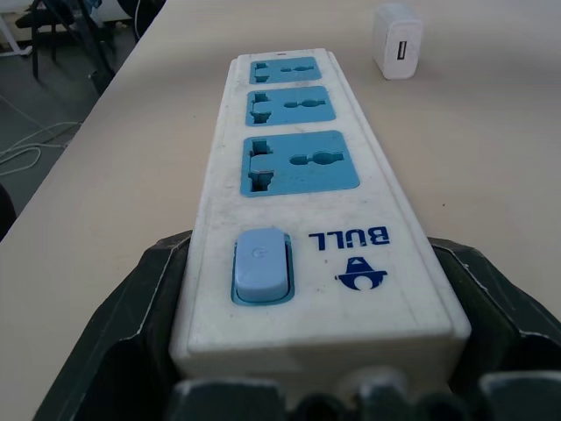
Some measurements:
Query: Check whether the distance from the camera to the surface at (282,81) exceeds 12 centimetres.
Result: Yes.
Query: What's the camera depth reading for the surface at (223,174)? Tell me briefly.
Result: It's about 10.1 centimetres away.
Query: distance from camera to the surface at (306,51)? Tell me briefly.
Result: Somewhere near 17.9 centimetres.
